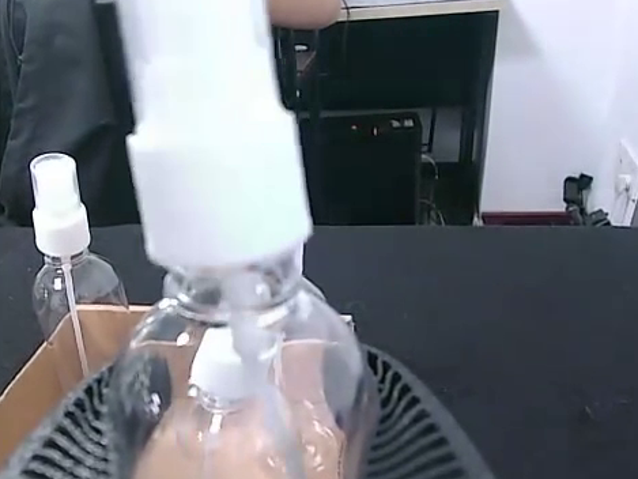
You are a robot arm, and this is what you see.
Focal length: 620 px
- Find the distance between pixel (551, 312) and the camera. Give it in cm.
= 35.9
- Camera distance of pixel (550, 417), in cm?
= 29.6
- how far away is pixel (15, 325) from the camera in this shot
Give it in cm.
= 36.7
